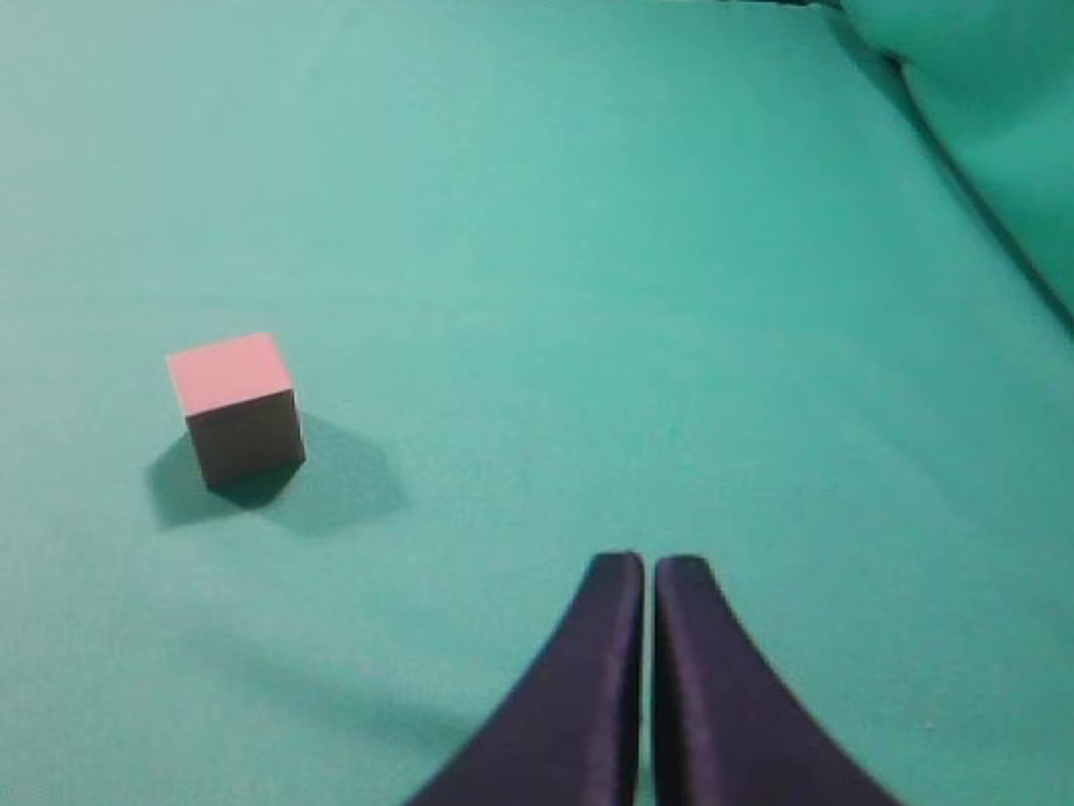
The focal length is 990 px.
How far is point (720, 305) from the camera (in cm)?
39.0
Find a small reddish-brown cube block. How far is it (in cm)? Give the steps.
Pixel: (234, 389)
Edge pixels: (220, 344), (258, 469)
Size in pixels = √((258 − 220)² + (469 − 344)²) = 131 px
Real size ≈ 4.0 cm
Depth = focal length × real size ÷ size in pixels = 990 × 4.0 ÷ 131 = 30.2 cm
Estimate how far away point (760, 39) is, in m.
0.61
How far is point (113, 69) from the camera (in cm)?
52.3
